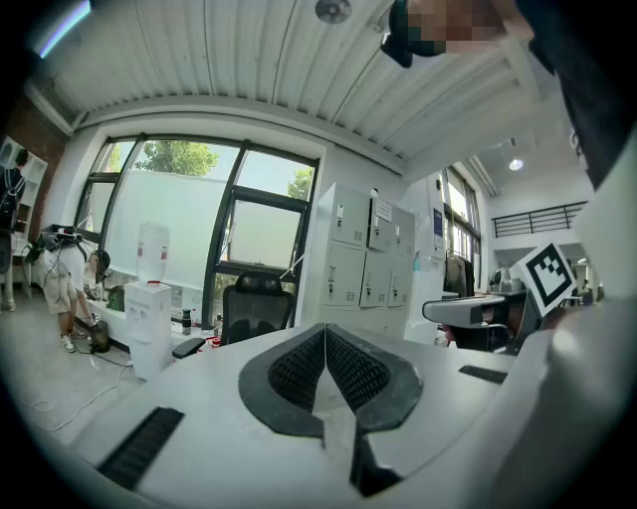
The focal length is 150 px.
Along the optical axis, what's the offset from point 354,285 to point 424,172? No need to be exact. Don't use digits.
Fifty-seven centimetres
Range to point 340,307? No need to be exact. Don't use digits.
One hundred centimetres
distance from camera to point 435,157? No need to be exact. Don't use digits.
One hundred forty centimetres
